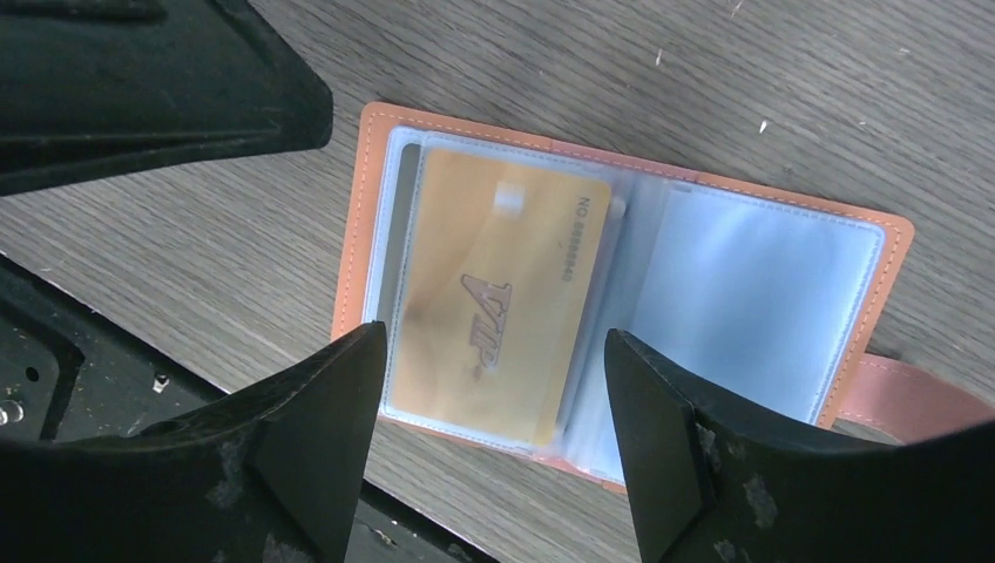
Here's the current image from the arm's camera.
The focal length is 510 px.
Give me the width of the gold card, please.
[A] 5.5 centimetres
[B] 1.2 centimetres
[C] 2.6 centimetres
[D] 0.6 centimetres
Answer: [A]
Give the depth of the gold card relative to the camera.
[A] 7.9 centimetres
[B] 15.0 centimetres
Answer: [B]
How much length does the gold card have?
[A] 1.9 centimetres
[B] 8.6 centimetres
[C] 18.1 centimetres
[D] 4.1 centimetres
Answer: [B]
